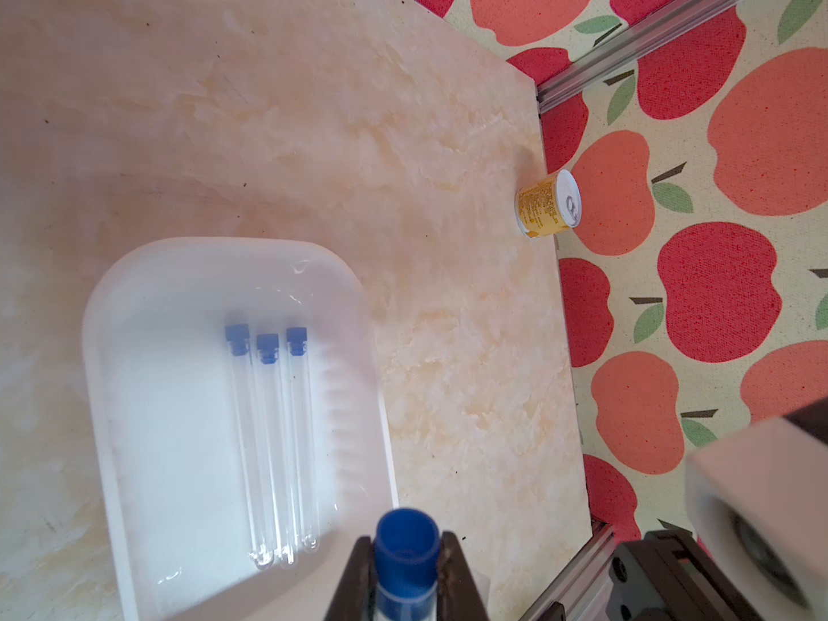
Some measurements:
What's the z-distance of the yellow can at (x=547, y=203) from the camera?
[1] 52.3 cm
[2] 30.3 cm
[1] 52.3 cm
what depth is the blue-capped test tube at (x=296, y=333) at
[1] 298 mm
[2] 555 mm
[1] 298 mm
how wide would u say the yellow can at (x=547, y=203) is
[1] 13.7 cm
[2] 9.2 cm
[2] 9.2 cm
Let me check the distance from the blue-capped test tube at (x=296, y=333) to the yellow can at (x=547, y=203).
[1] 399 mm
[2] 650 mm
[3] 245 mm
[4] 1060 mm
[1] 399 mm
